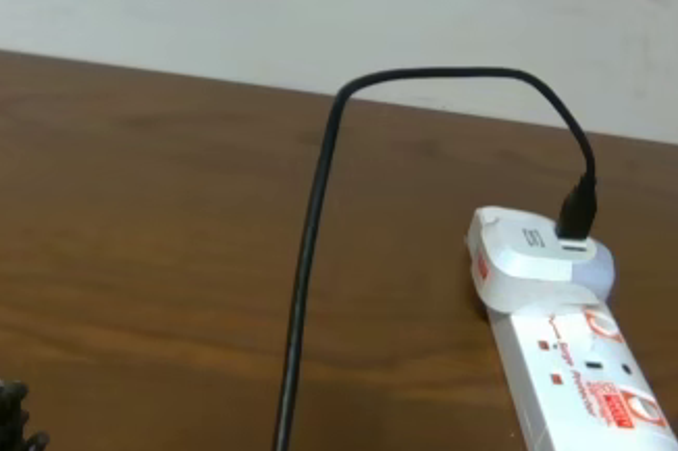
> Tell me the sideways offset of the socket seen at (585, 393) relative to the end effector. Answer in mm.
right 108
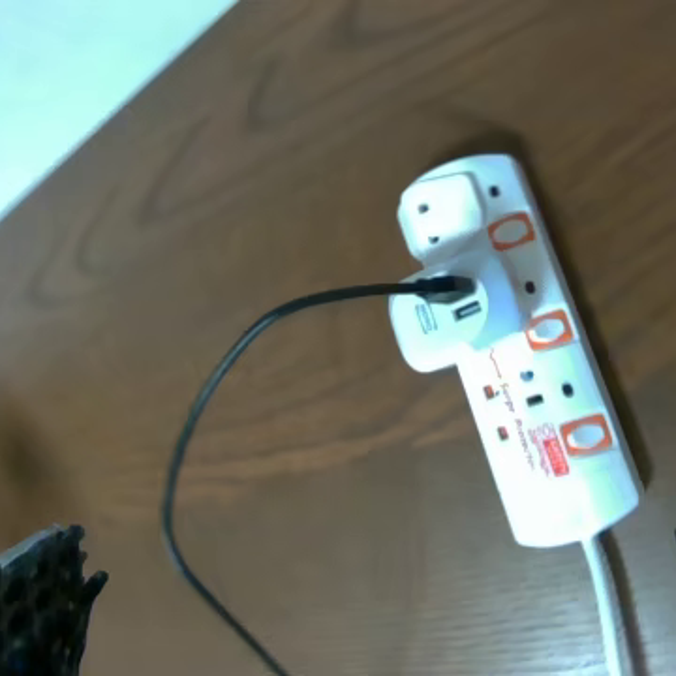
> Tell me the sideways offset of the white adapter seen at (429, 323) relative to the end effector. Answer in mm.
right 31
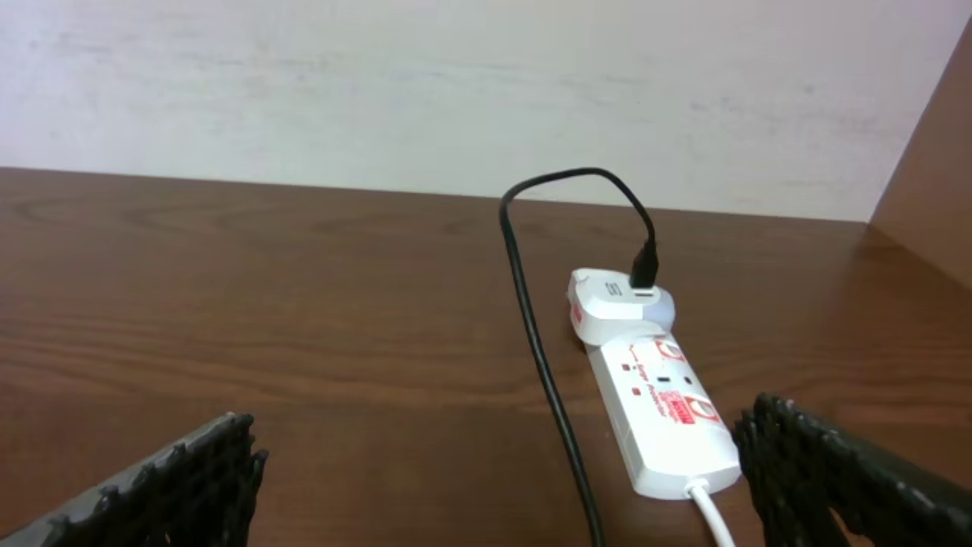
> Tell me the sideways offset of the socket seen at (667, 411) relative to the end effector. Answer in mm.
right 109
